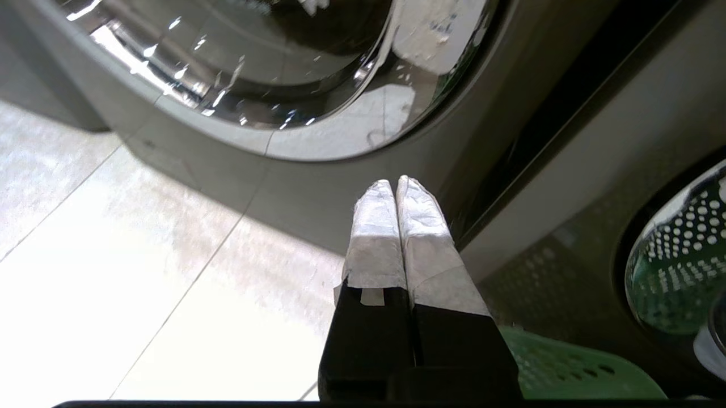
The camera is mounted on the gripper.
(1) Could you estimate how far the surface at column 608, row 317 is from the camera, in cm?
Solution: 42.6 cm
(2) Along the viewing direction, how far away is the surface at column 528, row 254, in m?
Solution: 0.425 m
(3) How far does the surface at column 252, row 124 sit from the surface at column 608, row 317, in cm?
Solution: 48.4 cm
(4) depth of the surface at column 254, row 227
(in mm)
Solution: 802 mm
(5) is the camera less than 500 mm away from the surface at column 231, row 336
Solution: Nope
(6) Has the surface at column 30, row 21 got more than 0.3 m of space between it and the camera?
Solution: Yep
